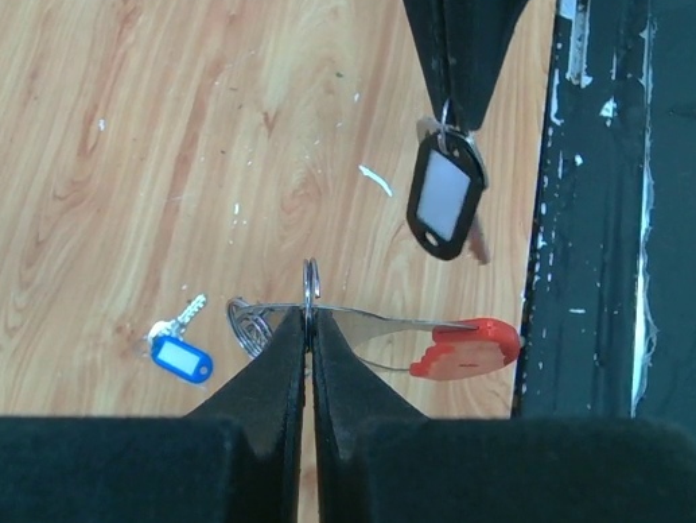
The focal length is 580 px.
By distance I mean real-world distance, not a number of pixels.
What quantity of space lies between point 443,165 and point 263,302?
0.896 feet

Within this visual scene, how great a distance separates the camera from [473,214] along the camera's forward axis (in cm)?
16.2

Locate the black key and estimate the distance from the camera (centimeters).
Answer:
(443, 197), 16.1 centimeters

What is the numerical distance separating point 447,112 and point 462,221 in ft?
0.11

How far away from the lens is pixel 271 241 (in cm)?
42.3

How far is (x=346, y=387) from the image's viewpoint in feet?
0.30

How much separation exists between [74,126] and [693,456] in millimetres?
532

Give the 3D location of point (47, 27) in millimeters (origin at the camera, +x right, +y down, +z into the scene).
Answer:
(-283, -220, 521)

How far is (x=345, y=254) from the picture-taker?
0.41 m

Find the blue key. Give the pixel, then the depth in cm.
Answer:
(181, 355), 40.5 cm

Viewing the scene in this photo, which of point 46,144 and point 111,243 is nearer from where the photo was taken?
point 111,243

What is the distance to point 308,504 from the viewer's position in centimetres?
6.5

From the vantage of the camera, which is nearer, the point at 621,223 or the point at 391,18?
the point at 621,223

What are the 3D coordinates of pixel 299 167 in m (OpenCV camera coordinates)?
(-0.037, -0.071, 0.436)

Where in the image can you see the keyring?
(432, 345)

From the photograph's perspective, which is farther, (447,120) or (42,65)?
(42,65)

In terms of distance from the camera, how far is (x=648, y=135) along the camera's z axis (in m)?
0.40

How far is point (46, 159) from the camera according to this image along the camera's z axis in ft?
1.57

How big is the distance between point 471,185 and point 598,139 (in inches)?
11.52

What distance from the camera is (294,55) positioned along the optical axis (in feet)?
1.53
